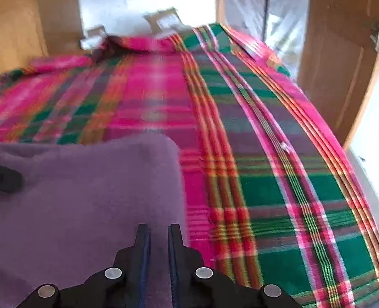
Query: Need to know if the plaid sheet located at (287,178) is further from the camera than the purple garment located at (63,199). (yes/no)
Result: yes
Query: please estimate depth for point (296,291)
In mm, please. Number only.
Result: 114
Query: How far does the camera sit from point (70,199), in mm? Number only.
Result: 139
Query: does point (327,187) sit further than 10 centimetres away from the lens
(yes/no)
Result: yes
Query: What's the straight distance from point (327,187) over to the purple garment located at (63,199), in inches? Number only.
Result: 9.3
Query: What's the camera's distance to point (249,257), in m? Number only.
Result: 0.136
